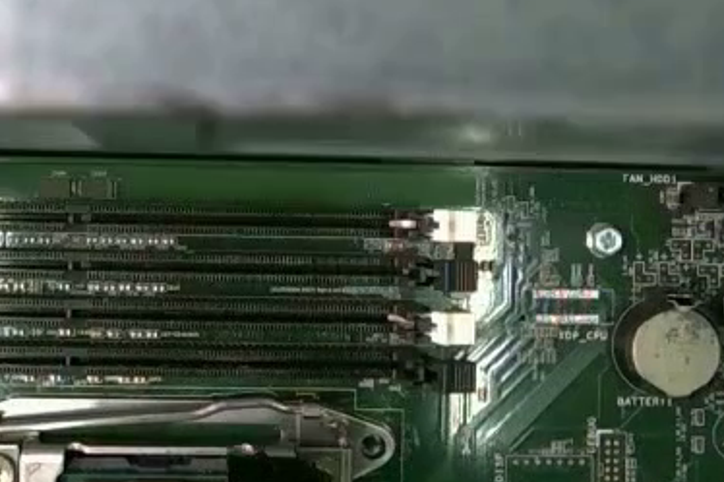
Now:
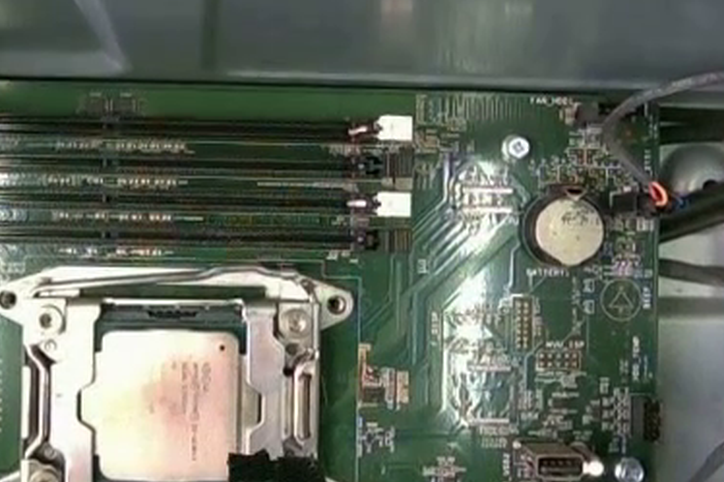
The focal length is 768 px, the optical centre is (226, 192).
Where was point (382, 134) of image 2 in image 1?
[437, 233]
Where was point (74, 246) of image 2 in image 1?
[31, 373]
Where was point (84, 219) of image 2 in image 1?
[44, 337]
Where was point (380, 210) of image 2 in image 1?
[434, 333]
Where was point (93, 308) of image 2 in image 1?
[55, 458]
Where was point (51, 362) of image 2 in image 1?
out of view
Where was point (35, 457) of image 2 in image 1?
out of view
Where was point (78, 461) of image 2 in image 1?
out of view
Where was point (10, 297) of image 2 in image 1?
out of view
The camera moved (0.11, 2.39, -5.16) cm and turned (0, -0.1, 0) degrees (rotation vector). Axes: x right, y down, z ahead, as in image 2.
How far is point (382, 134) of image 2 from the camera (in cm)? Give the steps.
Same point in image 1: (437, 233)
Lens distortion: small
With the camera's turn undone = (437, 233) rotated by (0, 0.1, 0) degrees = (438, 233)
Shift in y = 233 - 134 = 99 px
Pixels from centre = 233 - 192 = 41 px
Depth = (focal length * move down - pixels from centre * move ahead) / shift = (768 * 2.39 - 41 * (-5.16)) / 99 = (1835.52 - (-211.56)) / 99 = 2047.08 / 99 = 20.7 cm
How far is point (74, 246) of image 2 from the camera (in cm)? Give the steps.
Same point in image 1: (31, 373)
Lens distortion: small
With the camera's turn undone = (31, 373) rotated by (0, 0.1, 0) degrees = (32, 373)
Shift in y = 373 - 246 = 127 px
Pixels from centre = 373 - 192 = 181 px
Depth = (focal length * move down - pixels from centre * move ahead) / shift = (768 * 2.39 - 181 * (-5.16)) / 127 = (1835.52 - (-933.96)) / 127 = 2769.48 / 127 = 21.8 cm
